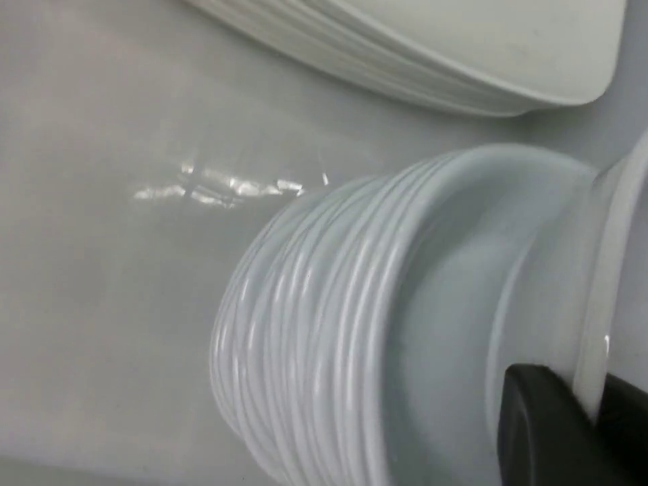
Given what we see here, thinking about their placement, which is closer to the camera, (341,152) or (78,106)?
(78,106)

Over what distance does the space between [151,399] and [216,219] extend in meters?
0.082

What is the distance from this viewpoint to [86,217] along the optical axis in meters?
0.250

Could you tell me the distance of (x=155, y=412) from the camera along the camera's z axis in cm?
25.9

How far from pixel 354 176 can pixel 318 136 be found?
0.027 meters

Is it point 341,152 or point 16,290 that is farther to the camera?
point 341,152

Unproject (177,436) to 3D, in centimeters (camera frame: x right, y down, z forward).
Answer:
(-6.3, 8.3, 26.3)

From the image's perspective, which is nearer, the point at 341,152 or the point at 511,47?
the point at 511,47

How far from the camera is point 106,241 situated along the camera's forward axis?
25.3 cm

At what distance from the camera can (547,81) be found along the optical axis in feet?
0.856

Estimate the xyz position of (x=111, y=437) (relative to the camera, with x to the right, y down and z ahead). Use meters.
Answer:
(-0.086, 0.079, 0.250)

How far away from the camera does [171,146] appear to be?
0.267m

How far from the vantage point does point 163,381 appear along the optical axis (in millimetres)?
261

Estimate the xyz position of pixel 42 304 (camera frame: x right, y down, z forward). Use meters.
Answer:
(-0.110, 0.024, 0.241)

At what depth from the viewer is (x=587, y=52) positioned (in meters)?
0.271

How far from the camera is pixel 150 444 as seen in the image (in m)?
0.257

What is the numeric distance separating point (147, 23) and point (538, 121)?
0.715 ft

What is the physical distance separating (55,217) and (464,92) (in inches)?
6.94

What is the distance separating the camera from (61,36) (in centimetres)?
24.9

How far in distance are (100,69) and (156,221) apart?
6.6 centimetres

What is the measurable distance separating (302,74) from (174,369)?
15.0cm
